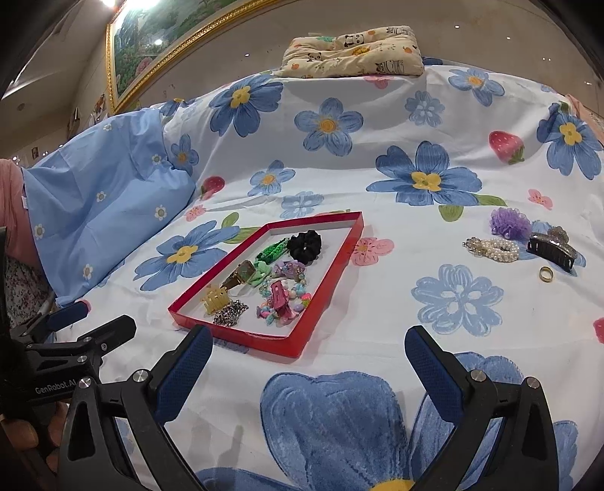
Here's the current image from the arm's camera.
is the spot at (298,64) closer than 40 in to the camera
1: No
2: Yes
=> 2: Yes
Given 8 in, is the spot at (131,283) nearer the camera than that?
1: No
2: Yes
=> 1: No
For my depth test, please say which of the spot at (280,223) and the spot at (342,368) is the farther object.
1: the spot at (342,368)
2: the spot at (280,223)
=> 2: the spot at (280,223)
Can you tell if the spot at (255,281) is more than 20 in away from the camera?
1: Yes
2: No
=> 2: No
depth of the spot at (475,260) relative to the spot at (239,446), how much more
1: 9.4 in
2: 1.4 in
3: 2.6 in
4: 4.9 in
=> 4: 4.9 in
